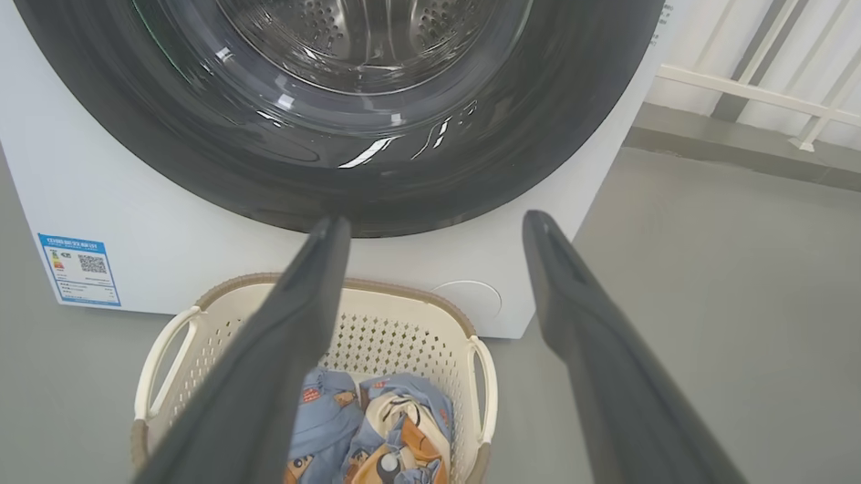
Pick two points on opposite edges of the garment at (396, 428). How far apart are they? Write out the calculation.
Actual size ≈ 9.0 cm
Opposite edges: (359, 428), (451, 428)
Size in the image = 451 − 359 = 92 px
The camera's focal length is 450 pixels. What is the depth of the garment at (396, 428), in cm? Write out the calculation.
Depth = focal length × actual size ÷ size in the image = 450 × 9.0 ÷ 92 = 44.0 cm
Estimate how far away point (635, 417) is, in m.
0.060
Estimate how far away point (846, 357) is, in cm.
80.9
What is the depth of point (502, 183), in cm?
41.9
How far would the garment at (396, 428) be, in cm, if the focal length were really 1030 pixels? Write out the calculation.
Depth = focal length × actual size ÷ size in the image = 1030 × 9.0 ÷ 92 = 100.8 cm
